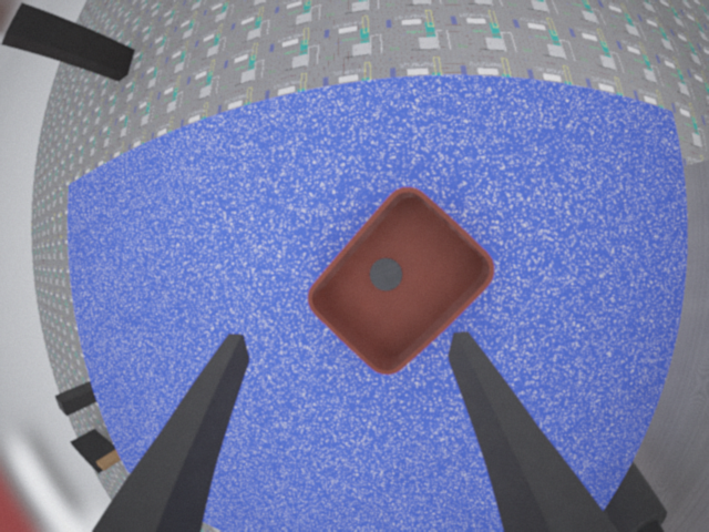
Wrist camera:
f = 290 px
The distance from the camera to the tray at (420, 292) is 20.5 cm.
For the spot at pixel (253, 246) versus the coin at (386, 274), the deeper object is the spot at pixel (253, 246).
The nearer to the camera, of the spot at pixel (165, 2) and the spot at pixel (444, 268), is the spot at pixel (444, 268).
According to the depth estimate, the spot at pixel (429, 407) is 21.5 cm from the camera.
